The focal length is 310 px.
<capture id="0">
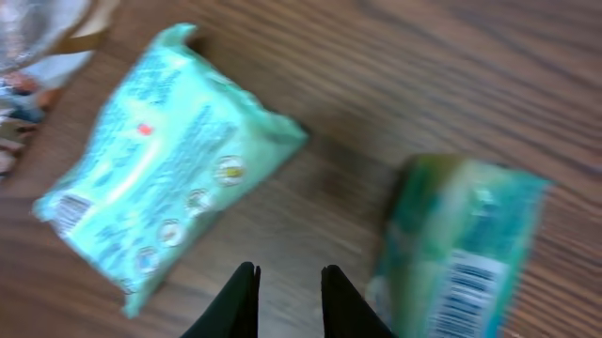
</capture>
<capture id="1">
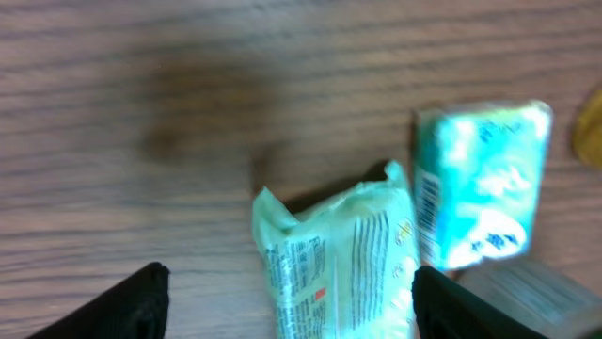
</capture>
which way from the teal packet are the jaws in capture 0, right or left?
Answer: Right.
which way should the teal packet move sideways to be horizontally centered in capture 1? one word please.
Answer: Left.
